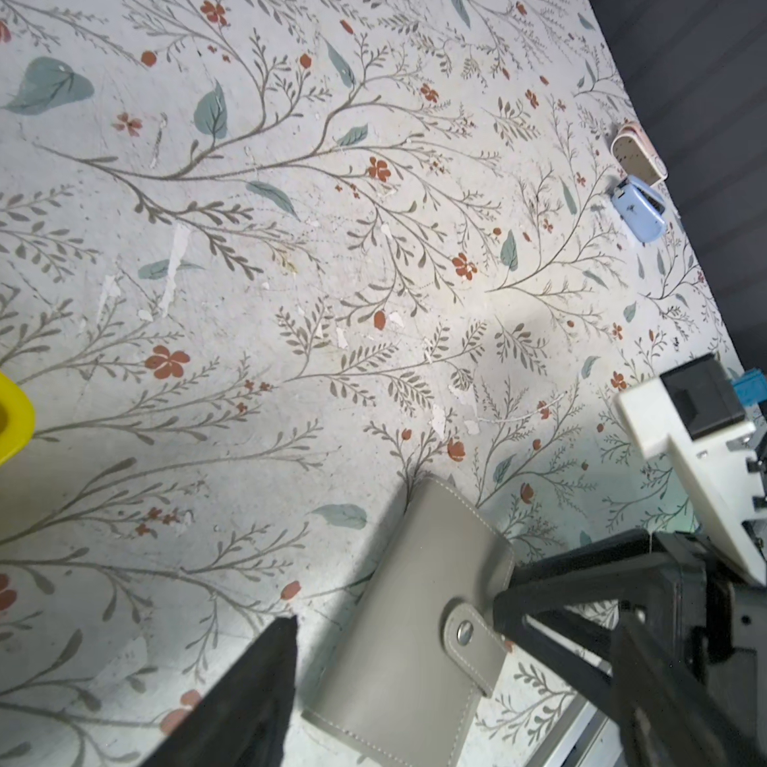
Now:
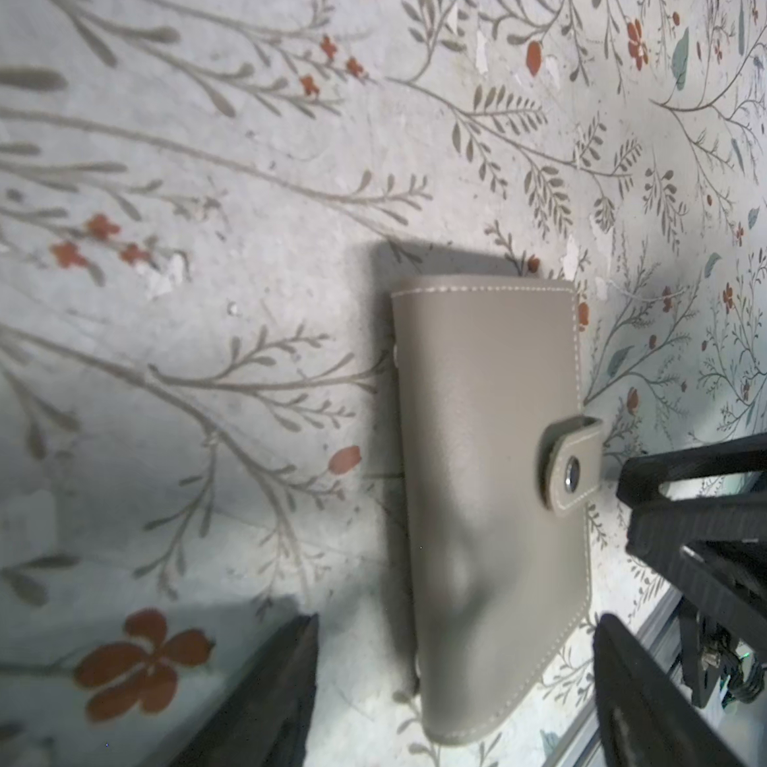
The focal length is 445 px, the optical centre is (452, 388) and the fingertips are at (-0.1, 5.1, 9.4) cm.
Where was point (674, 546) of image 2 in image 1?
[520, 618]
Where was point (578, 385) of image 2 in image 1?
[467, 501]
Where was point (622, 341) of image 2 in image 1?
[504, 454]
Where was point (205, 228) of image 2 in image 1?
[199, 495]
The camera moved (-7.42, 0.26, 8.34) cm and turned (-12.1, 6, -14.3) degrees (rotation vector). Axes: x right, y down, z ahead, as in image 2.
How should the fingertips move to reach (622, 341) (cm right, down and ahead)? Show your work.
Match in image 1: (504, 454)
Lens distortion: small
Without the rotation = (504, 454) rotated by (12.1, -6, 14.3) degrees = (451, 365)
Parallax in x = 451 - 622 = -171 px
Pixels from centre = 451 - 452 = -1 px
Depth = (focal length * move right - pixels from centre * move ahead) / parallax = (445 * (-7.42) - (-1) * 8.34) / (-171) = (-3301.9 - (-8.34)) / (-171) = -3293.56 / (-171) = 19.3 cm
Right of the camera = (x - centre x) * depth / focal length = (622 - 452) * 19.3 / 445 = 7.4 cm
Down from the camera = (y - centre y) * depth / focal length = (341 - 388) * 19.3 / 445 = -2.0 cm
Offset = (right, down, depth) - fingertips = (7.4, -2.0, 19.3) - (-0.1, 5.1, 9.4) = (7.5, -7.1, 9.9) cm
Is that point where the fingertips would close? no
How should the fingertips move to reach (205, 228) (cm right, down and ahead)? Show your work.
Match in image 1: (199, 495)
Lens distortion: small, but non-square pixels can throw off triangulation
Depth ~ 8.0 cm
Right of the camera ~ -4.5 cm
Down from the camera ~ -2.7 cm
Offset = (right, down, depth) - fingertips = (-4.5, -2.7, 8.0) - (-0.1, 5.1, 9.4) = (-4.4, -7.8, -1.4) cm
Is that point where the fingertips would close? no
